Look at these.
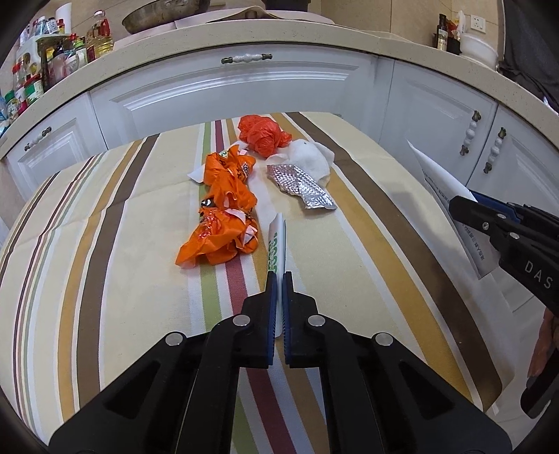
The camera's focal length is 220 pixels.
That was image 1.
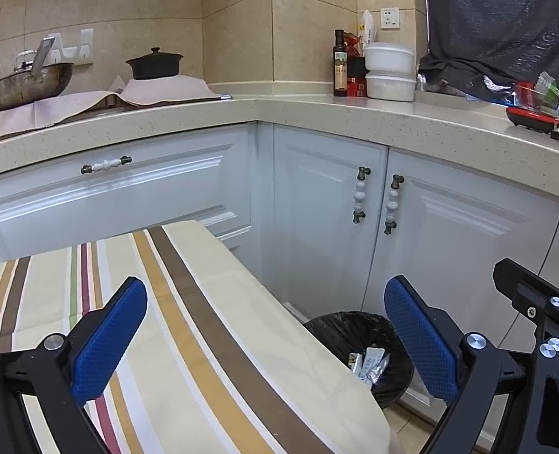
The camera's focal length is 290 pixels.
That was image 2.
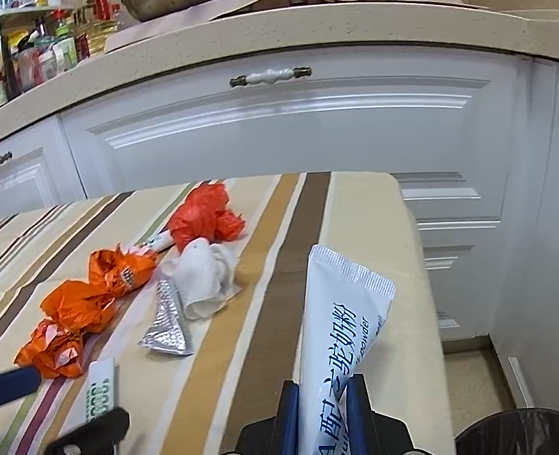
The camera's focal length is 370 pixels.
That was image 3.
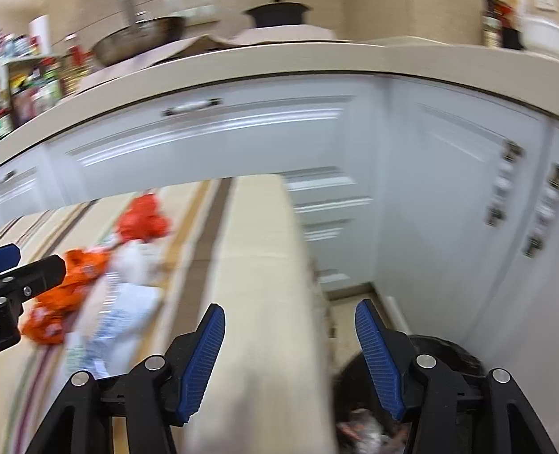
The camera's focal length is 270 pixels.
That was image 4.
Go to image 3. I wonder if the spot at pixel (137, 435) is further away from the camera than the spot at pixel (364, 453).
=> Yes
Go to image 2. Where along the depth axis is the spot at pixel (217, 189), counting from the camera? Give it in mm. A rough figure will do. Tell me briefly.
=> 771 mm from the camera.
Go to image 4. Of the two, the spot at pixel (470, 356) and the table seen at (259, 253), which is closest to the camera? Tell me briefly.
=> The table seen at (259, 253) is the nearer one.
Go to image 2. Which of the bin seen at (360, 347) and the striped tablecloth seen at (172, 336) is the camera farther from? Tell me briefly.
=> Looks like the bin.
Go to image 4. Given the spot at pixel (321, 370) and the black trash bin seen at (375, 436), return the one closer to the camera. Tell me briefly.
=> Pretty sure it's the spot at pixel (321, 370).
